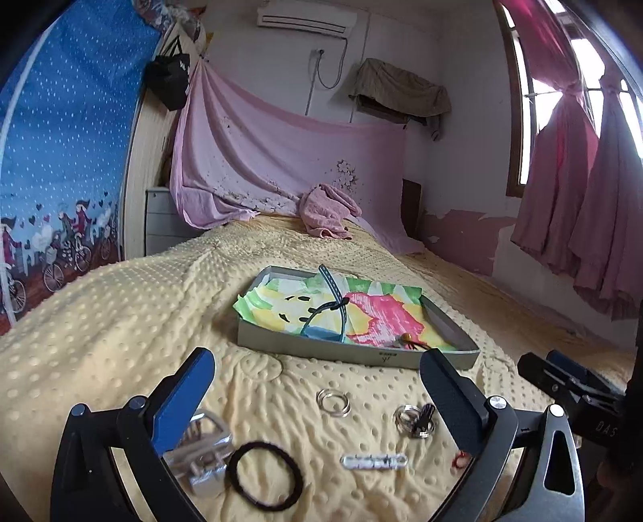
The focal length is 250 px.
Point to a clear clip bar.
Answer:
[373,461]

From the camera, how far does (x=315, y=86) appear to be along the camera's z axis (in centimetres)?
145.3

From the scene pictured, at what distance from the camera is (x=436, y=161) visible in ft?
5.329

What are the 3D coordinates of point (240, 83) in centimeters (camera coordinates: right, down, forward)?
(-56.2, -144.4, 132.8)

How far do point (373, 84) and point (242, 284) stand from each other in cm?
181.6

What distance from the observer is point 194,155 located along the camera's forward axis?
120.0cm

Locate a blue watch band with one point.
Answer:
(333, 286)

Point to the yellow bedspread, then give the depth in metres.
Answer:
(121, 305), 0.236 metres

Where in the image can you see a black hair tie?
[265,476]

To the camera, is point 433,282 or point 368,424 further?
point 433,282

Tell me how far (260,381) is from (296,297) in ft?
0.754

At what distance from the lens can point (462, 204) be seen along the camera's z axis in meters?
1.365

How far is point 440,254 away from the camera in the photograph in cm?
158.7

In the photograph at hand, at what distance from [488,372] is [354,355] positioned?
0.233m

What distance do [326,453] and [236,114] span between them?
5.999 ft

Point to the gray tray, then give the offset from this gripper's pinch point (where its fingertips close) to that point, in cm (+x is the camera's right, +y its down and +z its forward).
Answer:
(354,355), offset (4.4, 5.5, 15.1)

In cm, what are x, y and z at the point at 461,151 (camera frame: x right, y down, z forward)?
(99.8, -88.7, 132.9)

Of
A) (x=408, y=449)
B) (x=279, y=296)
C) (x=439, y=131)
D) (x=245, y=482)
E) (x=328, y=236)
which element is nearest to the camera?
(x=245, y=482)

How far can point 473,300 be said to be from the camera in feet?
2.722

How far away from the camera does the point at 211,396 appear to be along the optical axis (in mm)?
186

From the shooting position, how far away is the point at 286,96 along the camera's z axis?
1448 mm

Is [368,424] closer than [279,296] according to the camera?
Yes
